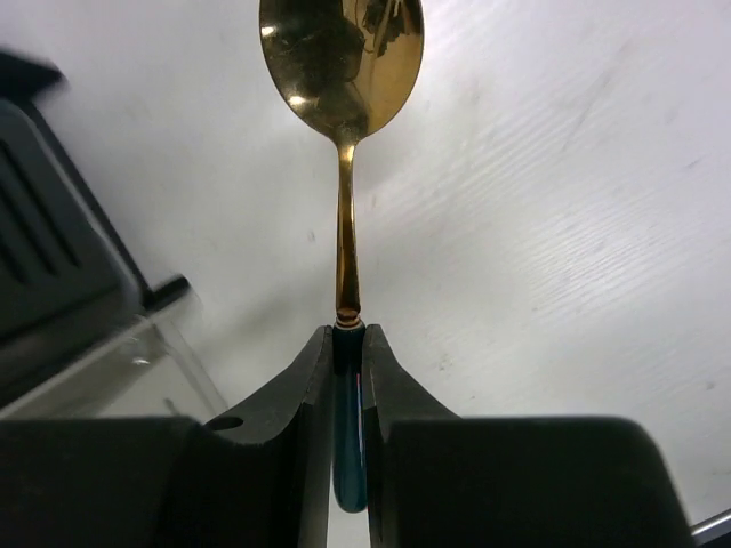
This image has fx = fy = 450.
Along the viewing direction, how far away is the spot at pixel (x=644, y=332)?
21.4cm from the camera.

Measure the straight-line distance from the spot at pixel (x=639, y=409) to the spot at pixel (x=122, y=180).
About 26.7cm apart.

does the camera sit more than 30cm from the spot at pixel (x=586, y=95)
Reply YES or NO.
NO.

